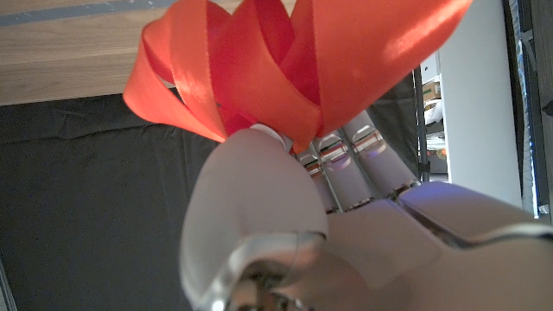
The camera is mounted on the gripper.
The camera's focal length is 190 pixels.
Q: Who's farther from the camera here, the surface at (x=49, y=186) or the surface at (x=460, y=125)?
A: the surface at (x=460, y=125)
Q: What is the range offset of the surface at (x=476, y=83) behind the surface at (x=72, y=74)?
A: about 30.1 inches
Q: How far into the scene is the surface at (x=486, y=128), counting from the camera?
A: about 47.9 inches
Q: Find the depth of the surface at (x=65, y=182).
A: about 26.5 inches
